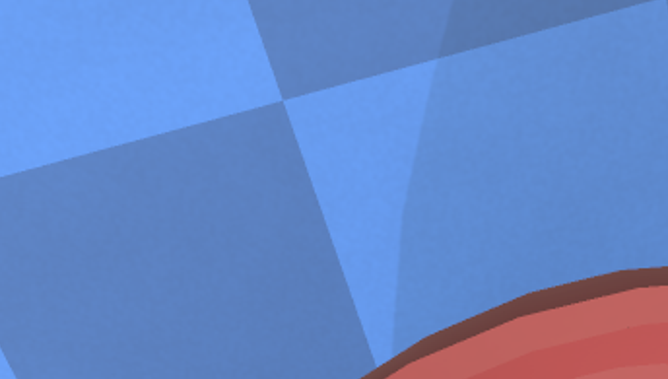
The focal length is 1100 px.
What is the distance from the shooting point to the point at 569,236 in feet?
0.37

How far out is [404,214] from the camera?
0.11 metres

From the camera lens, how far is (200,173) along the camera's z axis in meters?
0.12

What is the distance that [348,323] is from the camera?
119 millimetres

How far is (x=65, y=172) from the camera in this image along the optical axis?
0.382ft

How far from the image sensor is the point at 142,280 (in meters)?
0.12

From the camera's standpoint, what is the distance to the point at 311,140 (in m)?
0.11
